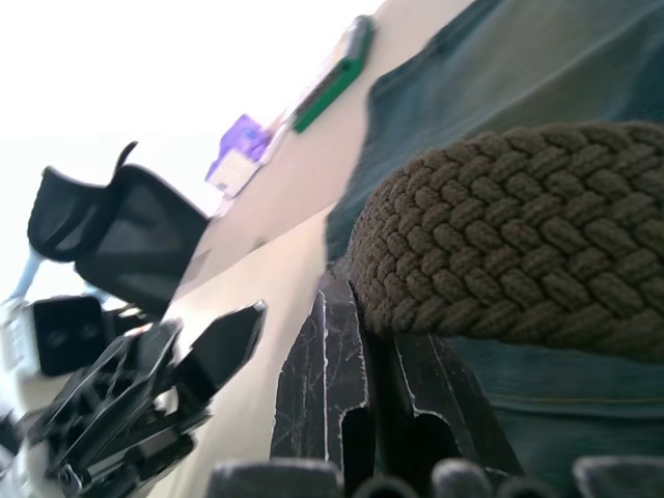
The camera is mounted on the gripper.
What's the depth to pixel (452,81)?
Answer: approximately 284 millimeters
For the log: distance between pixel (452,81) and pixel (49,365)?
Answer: approximately 296 millimeters
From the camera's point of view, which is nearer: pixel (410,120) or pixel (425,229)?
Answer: pixel (425,229)
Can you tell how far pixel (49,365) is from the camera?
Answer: approximately 197 millimeters
